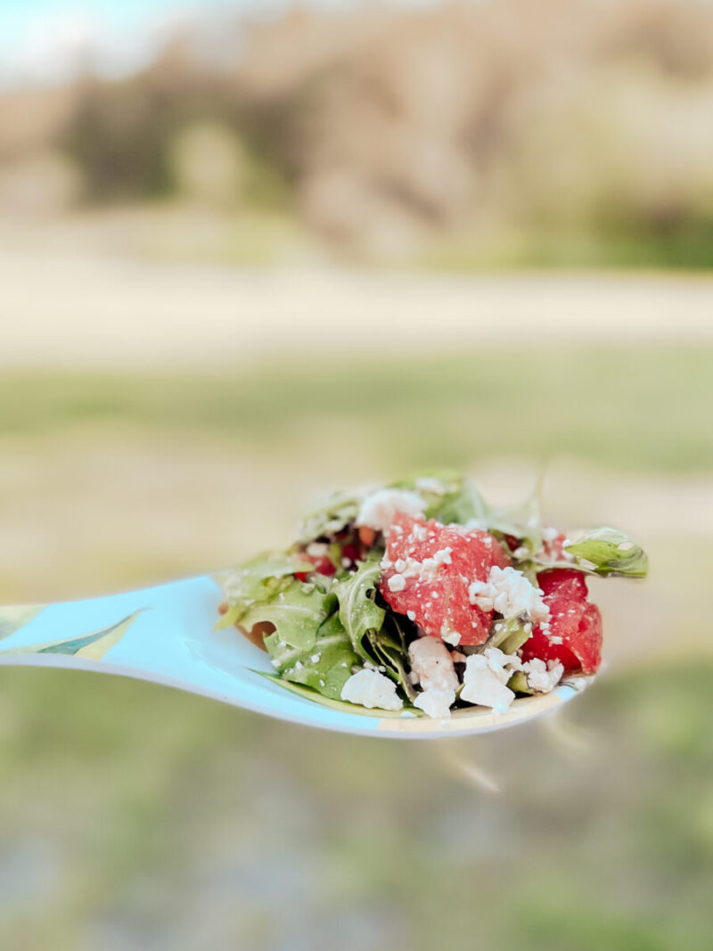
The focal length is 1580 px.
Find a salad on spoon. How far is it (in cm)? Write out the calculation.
Location: (425, 601)
Edges: (219, 609), (645, 575)
Size in pixels = √((645 − 219)² + (609 − 575)²) = 427 px
Actual size ≈ 9.2 cm
Depth = focal length × actual size / size in pixels = 1580 × 9.2 / 427 = 34.0 cm
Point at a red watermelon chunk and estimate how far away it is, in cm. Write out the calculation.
Location: (438, 577)
Edges: (398, 512), (481, 643)
Size in pixels = √((481 − 398)² + (643 − 512)²) = 155 px
Actual size ≈ 3.3 cm
Depth = focal length × actual size / size in pixels = 1580 × 3.3 / 155 = 33.6 cm
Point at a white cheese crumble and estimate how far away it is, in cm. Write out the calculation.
Location: (509, 594)
Edges: (471, 583), (549, 608)
Size in pixels = √((549 − 471)² + (608 − 583)²) = 82 px
Actual size ≈ 1.7 cm
Depth = focal length × actual size / size in pixels = 1580 × 1.7 / 82 = 32.8 cm
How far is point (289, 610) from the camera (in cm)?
34.4
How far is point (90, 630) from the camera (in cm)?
34.8
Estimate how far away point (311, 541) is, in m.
0.37
